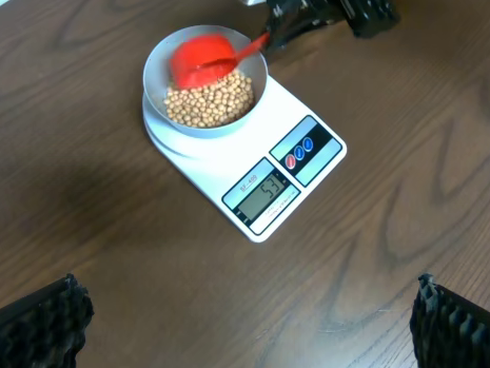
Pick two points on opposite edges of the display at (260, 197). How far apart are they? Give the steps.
Real size ≈ 5.2 cm
Edges: (244, 214), (279, 179)
Size in the image = √((279 - 244)² + (214 - 179)²) = 49 px
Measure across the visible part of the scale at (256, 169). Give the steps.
Real size ≈ 15.2 cm
Edges: (191, 182), (283, 87)
Size in the image = √((283 - 191)² + (182 - 87)²) = 132 px
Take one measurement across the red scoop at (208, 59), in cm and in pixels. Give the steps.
Real size ≈ 8.8 cm
Edges: (170, 70), (264, 43)
Size in the image = √((264 - 170)² + (70 - 43)²) = 98 px
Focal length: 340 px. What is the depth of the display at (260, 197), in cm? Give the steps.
Distance from the camera = focal length × real size / size in the image = 340 × 5.2 / 49 = 36.1 cm
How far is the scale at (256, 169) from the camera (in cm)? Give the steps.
Distance from the camera = focal length × real size / size in the image = 340 × 15.2 / 132 = 39.2 cm
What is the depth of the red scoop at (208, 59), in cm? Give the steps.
Distance from the camera = focal length × real size / size in the image = 340 × 8.8 / 98 = 30.5 cm
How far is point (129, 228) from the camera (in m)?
0.361
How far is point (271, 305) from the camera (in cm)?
34.2
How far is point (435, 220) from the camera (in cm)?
37.8
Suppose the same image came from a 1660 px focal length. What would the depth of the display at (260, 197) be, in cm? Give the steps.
Distance from the camera = focal length × real size / size in the image = 1660 × 5.2 / 49 = 176.2 cm
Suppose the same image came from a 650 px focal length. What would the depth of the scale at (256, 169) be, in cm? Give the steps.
Distance from the camera = focal length × real size / size in the image = 650 × 15.2 / 132 = 74.8 cm
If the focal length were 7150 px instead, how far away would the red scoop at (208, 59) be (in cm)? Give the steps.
Distance from the camera = focal length × real size / size in the image = 7150 × 8.8 / 98 = 642.0 cm
